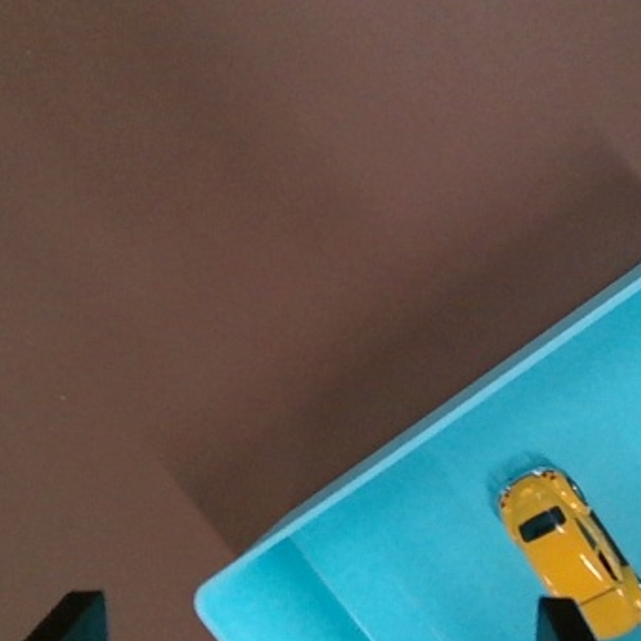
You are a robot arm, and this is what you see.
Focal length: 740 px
Suppose you stand behind the camera facing the same way. Which shoulder, left or right, is the car closer to?
[A] right [B] left

[A]

If the picture stays fixed, which way must the frame move to put the car in the centre, left or right?
[A] right [B] left

[A]

